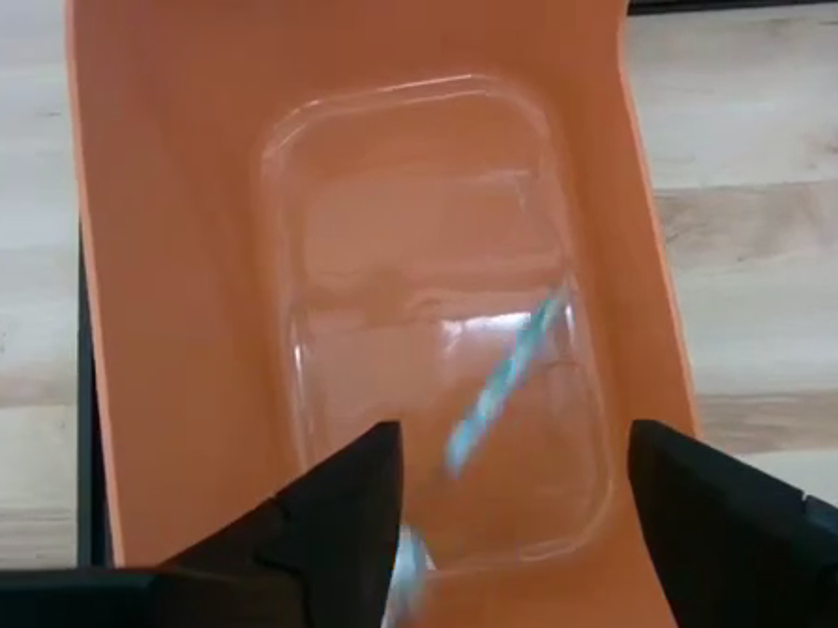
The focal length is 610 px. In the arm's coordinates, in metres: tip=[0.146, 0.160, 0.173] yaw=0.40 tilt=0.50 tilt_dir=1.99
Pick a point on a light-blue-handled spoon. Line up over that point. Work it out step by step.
Light-blue-handled spoon: pixel (505, 385)
Where the gripper would land: (489, 441)
Error right in the image ≈ 0.008 m
Error up in the image ≈ 0.027 m
Image right, in the arm's axes = (cos(yaw), sin(yaw)) = (cos(0.40), sin(0.40)) = (0.921, 0.389)
Image up, in the arm's axes = (-sin(yaw), cos(yaw)) = (-0.389, 0.921)
Move = error right × image right + error up × image up = 0.008 × (0.921, 0.389) + 0.027 × (-0.389, 0.921) = (-0.003, 0.028) m
Goal = tip + move = (0.146, 0.160) + (-0.003, 0.028) = (0.143, 0.188) m
Length of the move = √((-0.003)² + 0.028²) = 0.028 m
Lined up before moving (within 0.02 m)? 0.028 ≥ 0.02, so no
